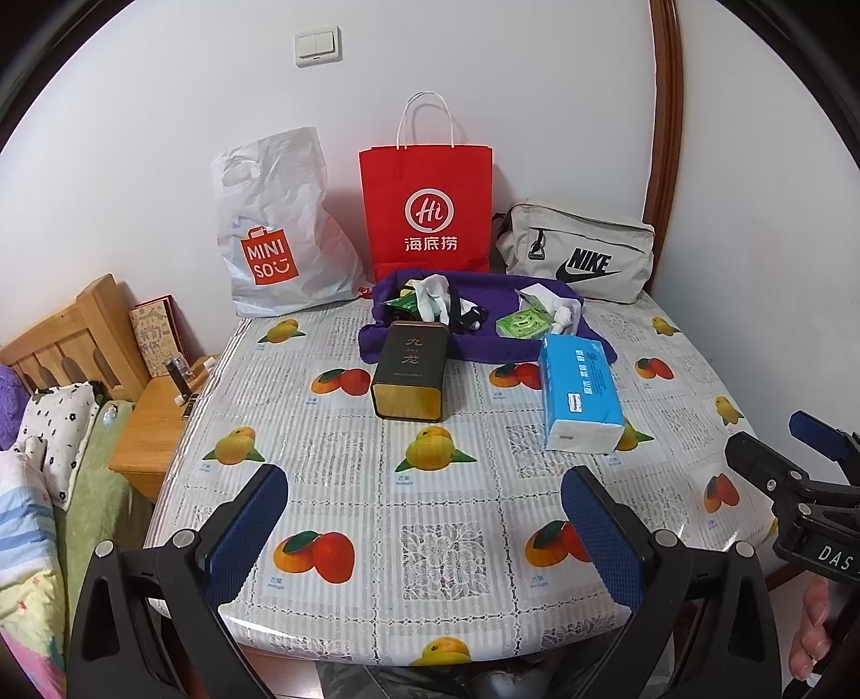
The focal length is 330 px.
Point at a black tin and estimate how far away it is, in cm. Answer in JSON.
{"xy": [410, 378], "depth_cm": 36.1}
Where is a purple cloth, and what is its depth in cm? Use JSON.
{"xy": [488, 327], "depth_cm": 52.6}
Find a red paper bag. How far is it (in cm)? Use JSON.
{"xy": [428, 210], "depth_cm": 53.0}
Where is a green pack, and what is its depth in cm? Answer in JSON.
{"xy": [524, 324], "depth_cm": 48.8}
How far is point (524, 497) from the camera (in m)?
0.314
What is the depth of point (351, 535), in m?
0.289
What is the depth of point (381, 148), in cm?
47.7
